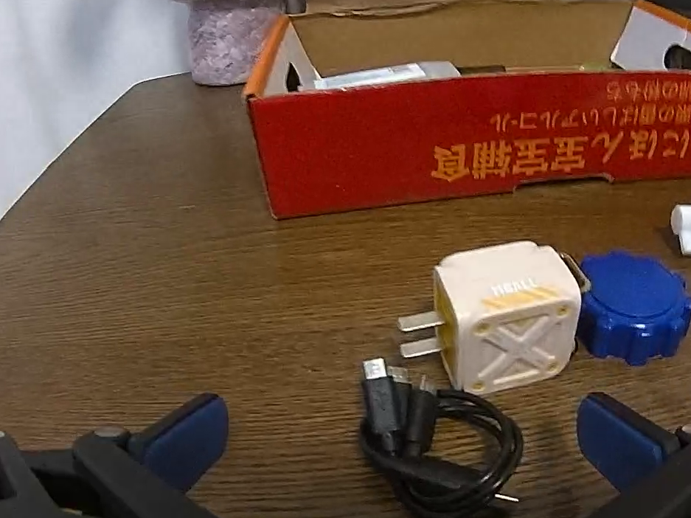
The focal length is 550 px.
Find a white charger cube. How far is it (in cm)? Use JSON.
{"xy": [503, 321], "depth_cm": 16.9}
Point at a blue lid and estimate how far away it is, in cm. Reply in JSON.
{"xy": [638, 307], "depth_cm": 19.2}
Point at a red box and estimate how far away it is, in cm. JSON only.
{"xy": [556, 111], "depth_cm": 26.8}
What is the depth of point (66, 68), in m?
0.58
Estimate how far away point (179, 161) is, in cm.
37.1
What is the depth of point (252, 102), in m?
0.25
